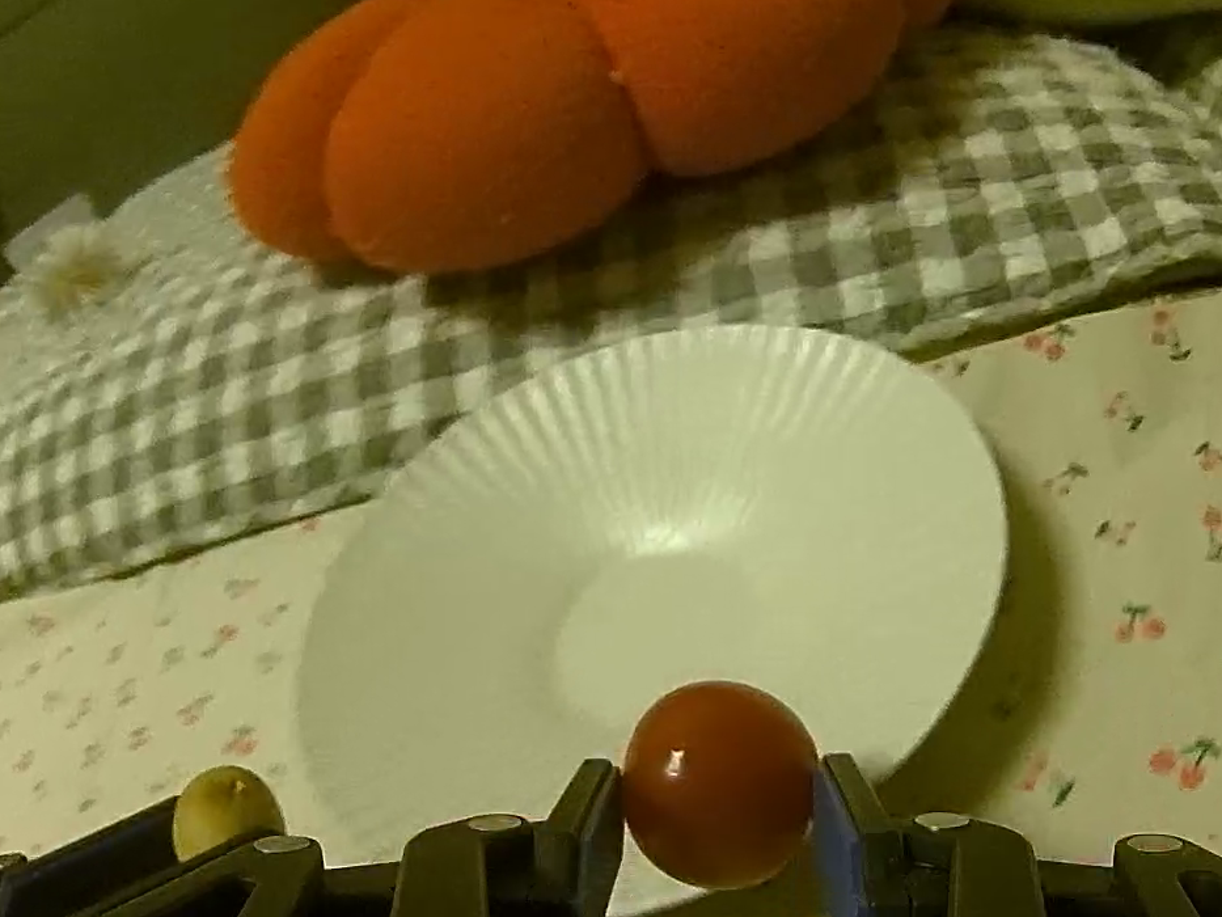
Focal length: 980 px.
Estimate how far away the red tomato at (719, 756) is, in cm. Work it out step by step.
Actual size ≈ 3.1 cm
Edge pixels: (704, 886), (729, 681)
Apparent size = √((729 − 704)² + (886 − 681)²) = 207 px
Depth = focal length × actual size / apparent size = 980 × 3.1 / 207 = 14.7 cm
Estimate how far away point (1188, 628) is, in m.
0.241
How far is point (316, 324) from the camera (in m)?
0.400
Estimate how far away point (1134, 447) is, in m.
0.288
